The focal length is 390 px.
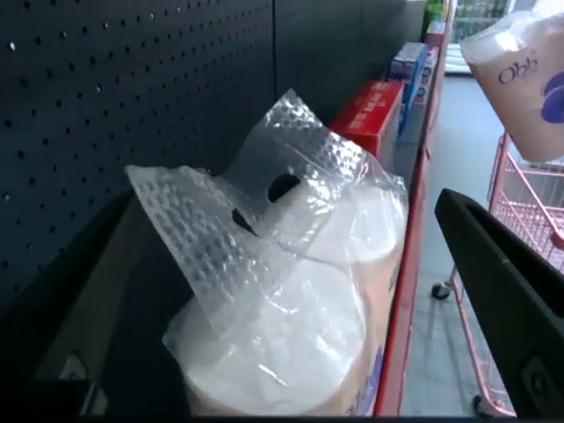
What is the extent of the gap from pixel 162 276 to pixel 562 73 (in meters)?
0.517

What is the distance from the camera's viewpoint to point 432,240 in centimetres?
198.1

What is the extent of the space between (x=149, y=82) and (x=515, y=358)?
45.3 centimetres

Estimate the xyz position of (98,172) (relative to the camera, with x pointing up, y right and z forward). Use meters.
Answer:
(0.041, -0.191, 0.391)

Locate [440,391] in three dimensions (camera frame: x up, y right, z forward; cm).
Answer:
(-61.3, 53.4, 132.3)

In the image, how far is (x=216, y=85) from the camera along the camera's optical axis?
0.581 meters

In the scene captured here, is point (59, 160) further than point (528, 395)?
Yes

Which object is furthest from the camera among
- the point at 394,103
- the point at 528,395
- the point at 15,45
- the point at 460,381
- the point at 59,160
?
the point at 460,381

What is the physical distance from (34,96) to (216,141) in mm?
316

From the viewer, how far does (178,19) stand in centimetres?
47.8

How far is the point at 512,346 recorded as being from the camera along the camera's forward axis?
89 millimetres

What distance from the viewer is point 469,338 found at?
1455 millimetres

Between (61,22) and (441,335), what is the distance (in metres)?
1.581

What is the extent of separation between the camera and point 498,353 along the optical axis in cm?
9.5

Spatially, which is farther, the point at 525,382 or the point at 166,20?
the point at 166,20

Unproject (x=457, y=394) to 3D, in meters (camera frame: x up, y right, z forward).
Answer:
(-0.618, 0.591, 1.319)

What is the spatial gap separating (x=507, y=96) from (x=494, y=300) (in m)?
0.476

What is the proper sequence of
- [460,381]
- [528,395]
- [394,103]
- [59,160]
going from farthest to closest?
[460,381] → [394,103] → [59,160] → [528,395]

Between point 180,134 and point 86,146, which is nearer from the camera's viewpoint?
point 86,146

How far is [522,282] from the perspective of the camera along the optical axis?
86 mm

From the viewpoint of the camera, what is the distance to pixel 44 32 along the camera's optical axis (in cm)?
31.5

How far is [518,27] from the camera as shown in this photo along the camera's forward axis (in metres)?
0.452

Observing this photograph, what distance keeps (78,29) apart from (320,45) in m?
0.687
